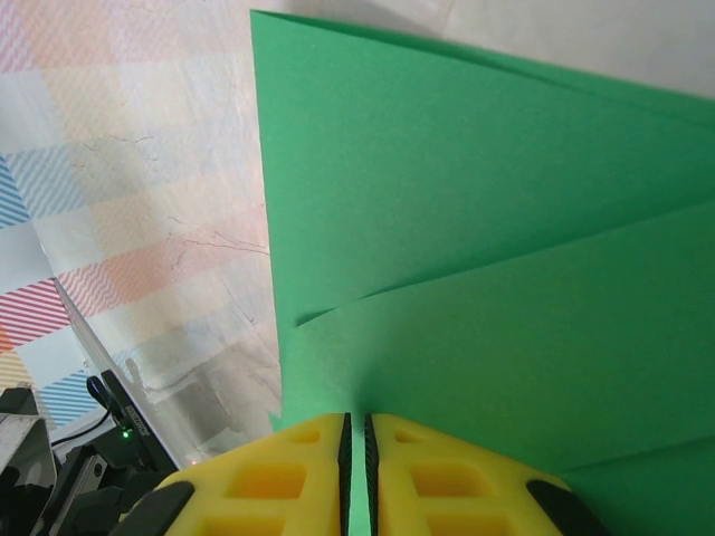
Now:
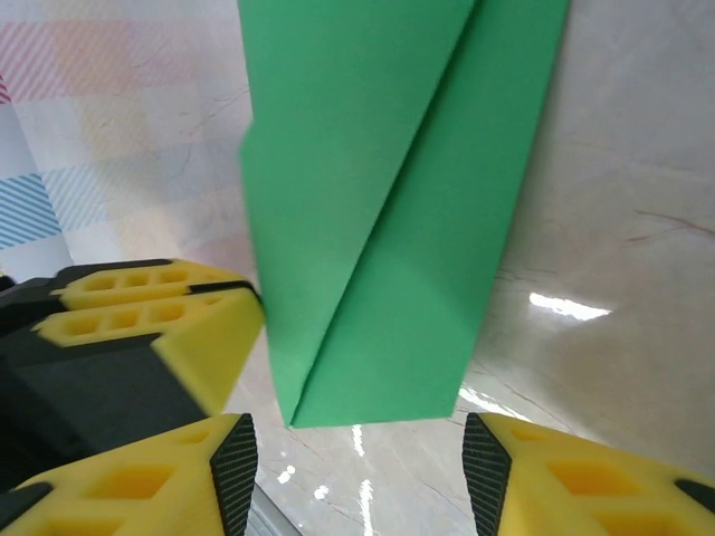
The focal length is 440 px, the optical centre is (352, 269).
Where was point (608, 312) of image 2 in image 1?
out of view
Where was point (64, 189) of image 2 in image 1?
[32, 190]
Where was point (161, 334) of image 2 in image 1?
out of view
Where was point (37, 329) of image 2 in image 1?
out of view
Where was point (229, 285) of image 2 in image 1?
hidden
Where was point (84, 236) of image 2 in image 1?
[56, 243]
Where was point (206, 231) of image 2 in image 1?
[198, 338]
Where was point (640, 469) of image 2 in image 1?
on the gripper
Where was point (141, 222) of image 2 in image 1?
[120, 276]
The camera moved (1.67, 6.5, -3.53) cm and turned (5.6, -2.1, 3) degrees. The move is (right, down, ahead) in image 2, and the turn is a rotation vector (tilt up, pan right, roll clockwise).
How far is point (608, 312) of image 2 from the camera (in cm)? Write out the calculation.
Match in image 1: out of view, so can't triangulate
Depth ~ 8.1 cm
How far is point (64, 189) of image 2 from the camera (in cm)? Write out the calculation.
Match in image 1: (32, 190)
Lens distortion: small
Corrected for the turn = (32, 190) rotated by (-5.6, 2.1, -3) degrees = (57, 251)
Disparity in y = 251 - 189 = 62 px
Pixels from centre = 251 - 269 = -18 px
Depth = (focal length * move down - pixels from centre * move ahead) / disparity = (440 * 6.5 - (-18) * (-3.53)) / 62 = (2860 - 63.54) / 62 = 2796.46 / 62 = 45.1 cm
